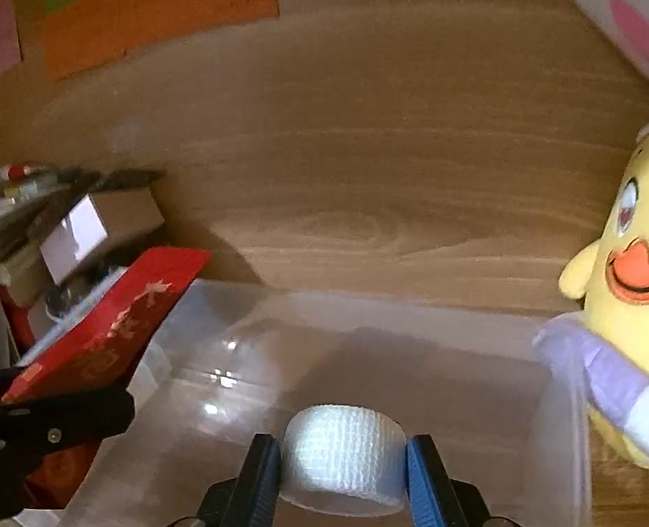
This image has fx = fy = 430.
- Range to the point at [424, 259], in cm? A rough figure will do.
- 30 cm
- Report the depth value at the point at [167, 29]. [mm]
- 255 mm
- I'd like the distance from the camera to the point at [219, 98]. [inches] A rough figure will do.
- 11 in
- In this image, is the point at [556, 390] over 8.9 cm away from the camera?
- Yes
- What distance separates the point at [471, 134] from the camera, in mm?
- 246 mm
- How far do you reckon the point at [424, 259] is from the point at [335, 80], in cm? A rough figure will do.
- 14 cm
